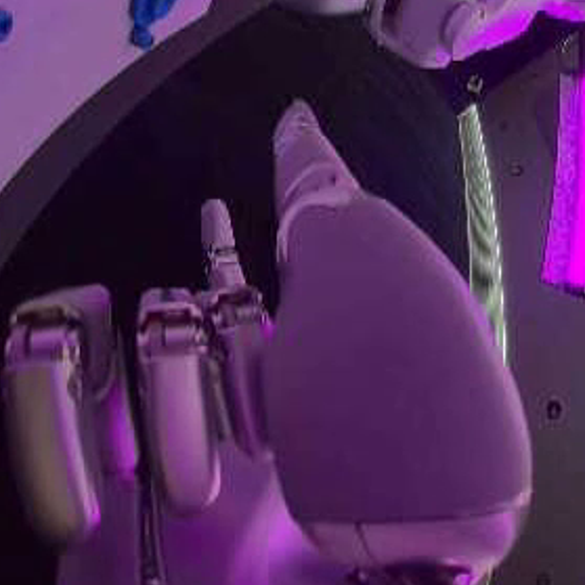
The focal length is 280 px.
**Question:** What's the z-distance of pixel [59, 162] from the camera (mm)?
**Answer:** 243 millimetres

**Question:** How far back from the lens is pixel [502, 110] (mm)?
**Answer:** 1775 millimetres

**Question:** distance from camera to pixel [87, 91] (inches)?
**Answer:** 8.1 inches

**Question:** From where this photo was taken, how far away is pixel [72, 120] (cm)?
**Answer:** 22.4 centimetres

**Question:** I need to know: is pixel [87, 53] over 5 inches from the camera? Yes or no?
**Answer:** Yes

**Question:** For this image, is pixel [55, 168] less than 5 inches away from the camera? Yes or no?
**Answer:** No

